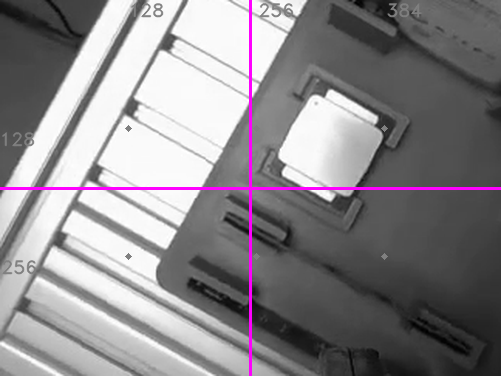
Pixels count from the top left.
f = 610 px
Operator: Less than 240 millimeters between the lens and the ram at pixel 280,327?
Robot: No.
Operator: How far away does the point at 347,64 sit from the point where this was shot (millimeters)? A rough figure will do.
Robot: 308
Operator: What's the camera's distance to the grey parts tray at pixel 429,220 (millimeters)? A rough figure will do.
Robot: 305
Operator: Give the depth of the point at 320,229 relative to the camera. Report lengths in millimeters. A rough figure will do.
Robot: 310
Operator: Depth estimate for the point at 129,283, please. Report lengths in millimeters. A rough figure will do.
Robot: 332
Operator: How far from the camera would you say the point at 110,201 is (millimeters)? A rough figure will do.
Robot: 331
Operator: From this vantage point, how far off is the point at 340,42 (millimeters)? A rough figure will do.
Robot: 308
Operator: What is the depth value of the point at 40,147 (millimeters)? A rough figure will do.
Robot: 332
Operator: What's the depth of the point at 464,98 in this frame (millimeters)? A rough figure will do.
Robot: 302
